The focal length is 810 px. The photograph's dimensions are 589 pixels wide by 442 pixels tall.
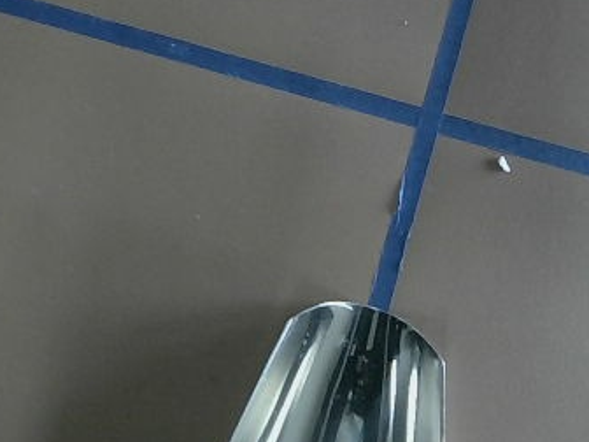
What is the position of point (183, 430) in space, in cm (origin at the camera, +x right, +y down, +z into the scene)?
(-4.8, 9.2, 36.7)

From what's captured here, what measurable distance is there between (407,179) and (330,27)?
0.079 metres

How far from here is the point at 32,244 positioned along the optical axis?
37.5 cm

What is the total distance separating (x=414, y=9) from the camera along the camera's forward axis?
0.368 metres

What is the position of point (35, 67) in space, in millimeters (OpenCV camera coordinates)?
(-117, -70, 378)

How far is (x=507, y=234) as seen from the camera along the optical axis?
0.361m

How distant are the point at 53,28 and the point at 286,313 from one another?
6.60 inches

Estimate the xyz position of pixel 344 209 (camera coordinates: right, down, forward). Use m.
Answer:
(0.023, -0.005, 0.367)

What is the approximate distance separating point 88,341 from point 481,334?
0.174 meters

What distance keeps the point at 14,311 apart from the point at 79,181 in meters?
0.064

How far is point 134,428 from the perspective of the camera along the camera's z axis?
0.368 meters

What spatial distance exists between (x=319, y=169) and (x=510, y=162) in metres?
0.087

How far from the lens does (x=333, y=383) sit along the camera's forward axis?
1.140 feet

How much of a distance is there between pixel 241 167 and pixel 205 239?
0.036 m

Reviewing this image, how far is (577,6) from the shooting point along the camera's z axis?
1.193 feet

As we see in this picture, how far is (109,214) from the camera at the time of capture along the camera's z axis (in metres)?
0.373

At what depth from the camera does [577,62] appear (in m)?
0.363

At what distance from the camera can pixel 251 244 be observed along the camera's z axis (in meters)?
0.368
